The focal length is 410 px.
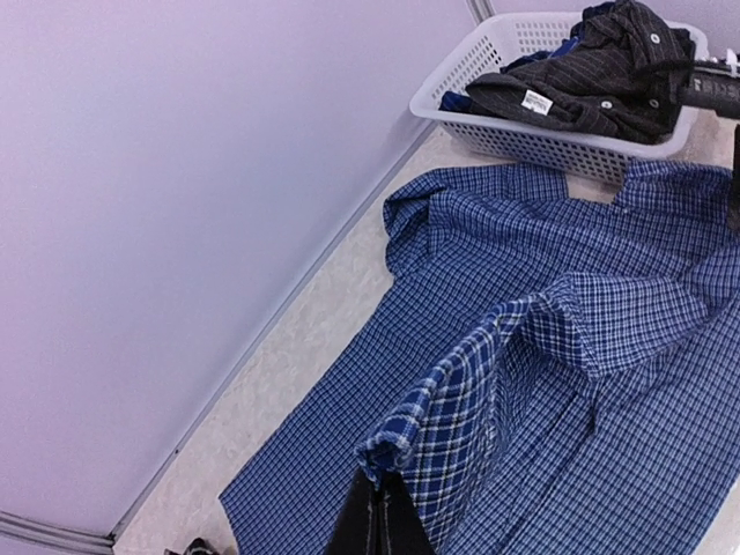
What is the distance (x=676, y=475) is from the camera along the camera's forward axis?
0.775ft

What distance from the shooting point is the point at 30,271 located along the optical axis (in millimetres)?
356

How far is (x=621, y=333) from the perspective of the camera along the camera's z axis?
27.8cm

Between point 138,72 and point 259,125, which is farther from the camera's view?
point 259,125

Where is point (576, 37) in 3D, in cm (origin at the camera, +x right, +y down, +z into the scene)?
(26.6, -31.2, 41.9)

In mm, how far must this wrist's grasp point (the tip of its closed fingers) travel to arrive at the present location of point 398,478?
12

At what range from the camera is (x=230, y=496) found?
440mm

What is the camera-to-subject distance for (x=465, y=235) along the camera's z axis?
453mm

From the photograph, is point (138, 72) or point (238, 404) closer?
point (138, 72)

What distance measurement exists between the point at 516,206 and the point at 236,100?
13.79 inches

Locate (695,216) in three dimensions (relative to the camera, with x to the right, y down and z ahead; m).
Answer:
(0.319, -0.061, 0.310)

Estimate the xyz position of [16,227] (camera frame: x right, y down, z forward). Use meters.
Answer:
(-0.392, -0.057, 0.330)

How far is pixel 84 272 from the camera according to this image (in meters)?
0.403

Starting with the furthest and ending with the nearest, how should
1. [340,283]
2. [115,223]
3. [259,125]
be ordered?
[340,283] > [259,125] > [115,223]

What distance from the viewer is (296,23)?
449 millimetres

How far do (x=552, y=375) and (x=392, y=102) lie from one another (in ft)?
1.507

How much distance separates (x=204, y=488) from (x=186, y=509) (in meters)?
0.050

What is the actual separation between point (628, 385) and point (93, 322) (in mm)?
579

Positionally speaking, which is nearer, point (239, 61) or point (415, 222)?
point (239, 61)

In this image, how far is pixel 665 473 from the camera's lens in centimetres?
24.3

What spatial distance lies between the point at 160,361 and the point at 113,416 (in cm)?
11.6

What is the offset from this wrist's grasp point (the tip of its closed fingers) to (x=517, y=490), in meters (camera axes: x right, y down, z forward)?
(0.124, 0.132, 0.209)

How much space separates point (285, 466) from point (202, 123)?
1.360 feet

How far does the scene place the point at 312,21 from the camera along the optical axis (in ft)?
1.512

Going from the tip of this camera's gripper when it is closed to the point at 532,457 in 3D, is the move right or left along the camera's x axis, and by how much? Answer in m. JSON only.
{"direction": "right", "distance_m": 0.139}

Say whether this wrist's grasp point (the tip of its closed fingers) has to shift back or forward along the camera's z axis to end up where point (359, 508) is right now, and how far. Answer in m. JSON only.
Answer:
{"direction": "back", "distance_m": 0.022}

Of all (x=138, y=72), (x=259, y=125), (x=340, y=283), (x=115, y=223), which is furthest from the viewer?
(x=340, y=283)
